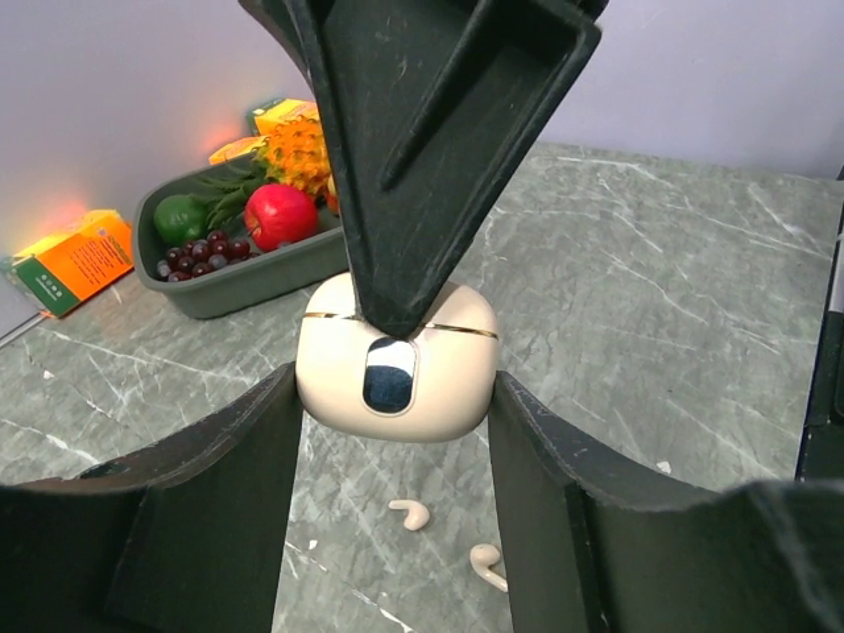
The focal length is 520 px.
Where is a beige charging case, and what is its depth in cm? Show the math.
Position in the image: (367, 383)
Endpoints: (298, 350), (495, 368)
Apparent span = sqrt((495 - 298)^2 + (368 - 350)^2) = 198 px
Real span ≈ 5.1 cm
Depth = focal length * real span / apparent span = 520 * 5.1 / 198 = 13.4 cm
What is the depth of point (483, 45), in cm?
11.0
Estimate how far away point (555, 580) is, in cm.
7.3
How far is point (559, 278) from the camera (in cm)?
50.3
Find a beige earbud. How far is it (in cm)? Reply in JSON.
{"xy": [484, 554], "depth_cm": 31.6}
